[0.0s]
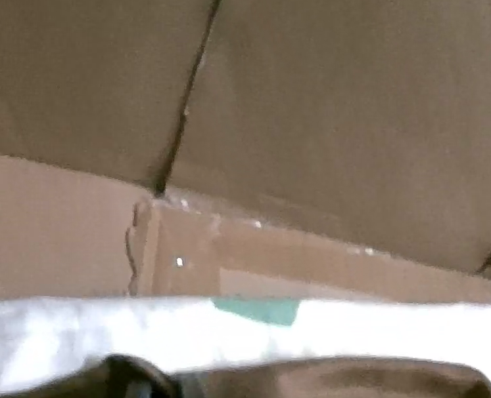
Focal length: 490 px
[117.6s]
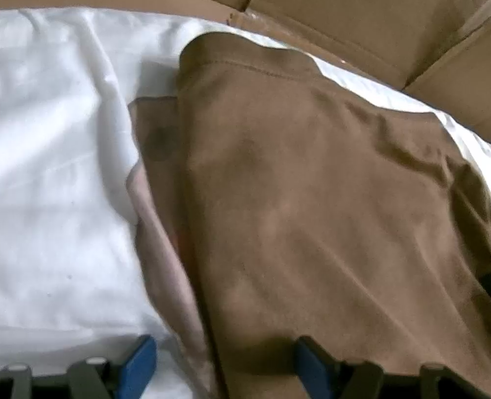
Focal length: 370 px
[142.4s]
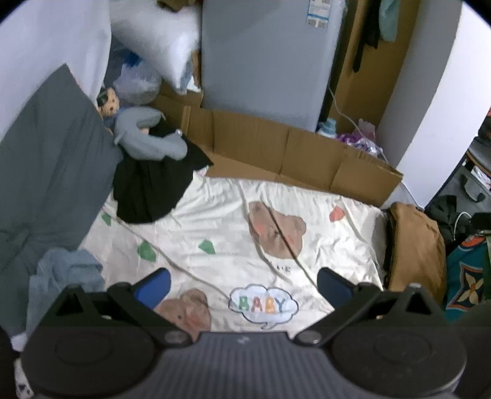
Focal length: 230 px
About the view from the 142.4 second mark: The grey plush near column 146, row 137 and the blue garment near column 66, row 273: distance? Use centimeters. 47.3
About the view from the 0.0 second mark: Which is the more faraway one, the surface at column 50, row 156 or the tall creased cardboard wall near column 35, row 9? surface at column 50, row 156
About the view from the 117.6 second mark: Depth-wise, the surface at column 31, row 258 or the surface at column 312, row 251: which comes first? surface at column 31, row 258
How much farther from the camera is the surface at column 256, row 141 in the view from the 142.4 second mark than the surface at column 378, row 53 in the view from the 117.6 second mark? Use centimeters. 42.6
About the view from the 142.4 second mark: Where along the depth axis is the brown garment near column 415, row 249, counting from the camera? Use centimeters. 55.0
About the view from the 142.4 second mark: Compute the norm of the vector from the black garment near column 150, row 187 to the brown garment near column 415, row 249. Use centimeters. 84.5
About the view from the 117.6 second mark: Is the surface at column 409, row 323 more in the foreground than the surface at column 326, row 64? yes
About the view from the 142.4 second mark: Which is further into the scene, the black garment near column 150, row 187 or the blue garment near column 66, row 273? black garment
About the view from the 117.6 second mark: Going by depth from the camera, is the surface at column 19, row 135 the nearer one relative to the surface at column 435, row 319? yes
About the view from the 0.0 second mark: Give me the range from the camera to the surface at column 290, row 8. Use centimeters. 16.9
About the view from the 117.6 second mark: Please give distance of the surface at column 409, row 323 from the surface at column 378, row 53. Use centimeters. 32.9
